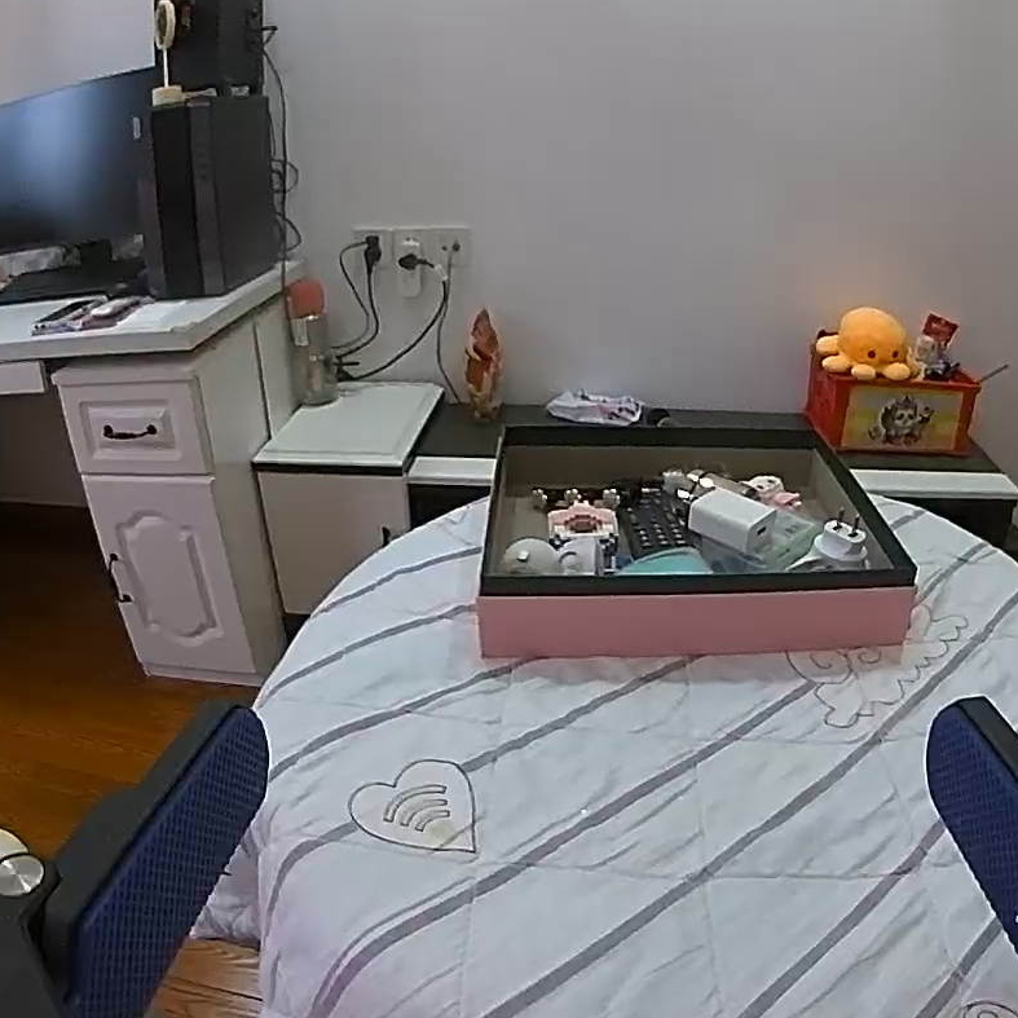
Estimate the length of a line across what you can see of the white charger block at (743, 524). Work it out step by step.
Physical span ≈ 6.2 cm
Edge pixels: (692, 503), (773, 537)
Apparent span = sqrt((773 - 692)^2 + (537 - 503)^2) = 88 px
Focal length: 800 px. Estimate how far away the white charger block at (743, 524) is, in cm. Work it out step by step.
Depth = focal length * physical span / apparent span = 800 * 6.2 / 88 = 56.4 cm
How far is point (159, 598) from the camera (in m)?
1.367
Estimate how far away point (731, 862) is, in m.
0.350
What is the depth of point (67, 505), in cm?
192.8
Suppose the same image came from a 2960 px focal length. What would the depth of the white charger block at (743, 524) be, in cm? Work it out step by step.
Depth = focal length * physical span / apparent span = 2960 * 6.2 / 88 = 208.5 cm
